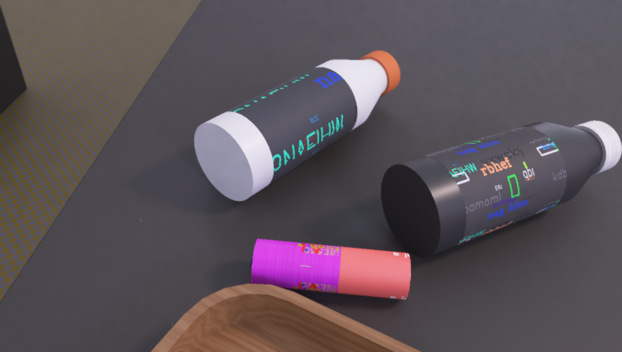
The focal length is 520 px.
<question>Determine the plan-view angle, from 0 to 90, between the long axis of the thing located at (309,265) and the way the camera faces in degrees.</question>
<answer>Approx. 88 degrees</answer>
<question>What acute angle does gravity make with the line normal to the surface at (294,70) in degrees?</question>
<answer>Approx. 0 degrees</answer>
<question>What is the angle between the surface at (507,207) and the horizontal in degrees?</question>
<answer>Approx. 76 degrees</answer>
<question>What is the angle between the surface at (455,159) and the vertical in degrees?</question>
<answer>Approx. 87 degrees</answer>
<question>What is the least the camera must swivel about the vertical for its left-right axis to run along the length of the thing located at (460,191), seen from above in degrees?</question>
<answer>Approx. 28 degrees</answer>
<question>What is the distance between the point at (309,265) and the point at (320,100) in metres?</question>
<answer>Approx. 0.105 m</answer>
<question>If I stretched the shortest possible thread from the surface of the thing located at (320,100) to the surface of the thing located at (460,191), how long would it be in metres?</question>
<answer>Approx. 0.048 m</answer>
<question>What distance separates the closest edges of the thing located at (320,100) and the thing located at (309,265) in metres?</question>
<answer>Approx. 0.033 m</answer>
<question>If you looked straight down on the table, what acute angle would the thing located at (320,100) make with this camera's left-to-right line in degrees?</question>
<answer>Approx. 49 degrees</answer>
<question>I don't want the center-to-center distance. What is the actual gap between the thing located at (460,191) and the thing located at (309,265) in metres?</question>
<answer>Approx. 0.011 m</answer>
